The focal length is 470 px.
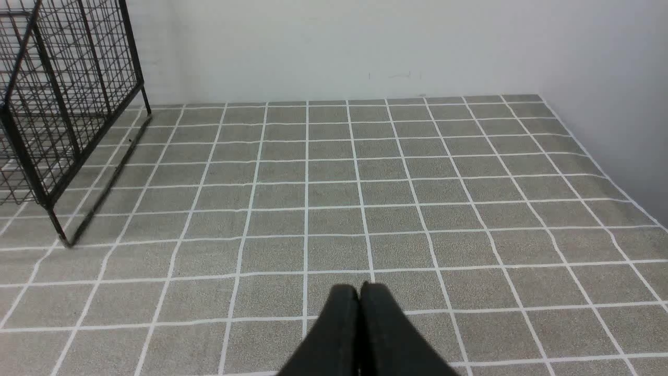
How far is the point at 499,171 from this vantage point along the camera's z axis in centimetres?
49.1

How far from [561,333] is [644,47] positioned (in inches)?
17.58

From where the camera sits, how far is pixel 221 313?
0.340 meters

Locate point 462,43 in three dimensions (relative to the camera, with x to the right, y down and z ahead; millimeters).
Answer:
(146, -188, 584)

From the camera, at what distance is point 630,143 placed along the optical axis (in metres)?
0.670

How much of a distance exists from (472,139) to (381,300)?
1.535 feet

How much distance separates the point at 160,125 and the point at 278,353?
366mm

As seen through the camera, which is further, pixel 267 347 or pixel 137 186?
pixel 137 186

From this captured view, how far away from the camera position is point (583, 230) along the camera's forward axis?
1.379ft

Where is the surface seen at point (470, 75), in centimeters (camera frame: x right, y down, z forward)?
(16.4, -15.6, 61.2)

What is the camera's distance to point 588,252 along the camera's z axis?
1.305ft

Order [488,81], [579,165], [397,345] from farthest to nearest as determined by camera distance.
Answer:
[488,81]
[579,165]
[397,345]

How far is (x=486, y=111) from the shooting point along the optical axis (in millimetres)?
596

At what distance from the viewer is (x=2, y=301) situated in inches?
13.81

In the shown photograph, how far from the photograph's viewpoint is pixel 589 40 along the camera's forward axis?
1.933ft

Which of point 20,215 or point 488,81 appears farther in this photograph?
point 488,81

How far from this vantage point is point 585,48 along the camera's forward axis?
1.952ft

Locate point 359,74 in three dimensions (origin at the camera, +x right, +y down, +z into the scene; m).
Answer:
(0.019, -0.155, 0.602)

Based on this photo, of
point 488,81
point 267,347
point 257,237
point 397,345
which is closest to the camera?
point 397,345

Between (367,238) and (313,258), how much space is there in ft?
0.169

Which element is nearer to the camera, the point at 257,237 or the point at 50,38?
the point at 257,237

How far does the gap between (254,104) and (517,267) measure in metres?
0.386

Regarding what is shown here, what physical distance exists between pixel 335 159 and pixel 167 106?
252 mm
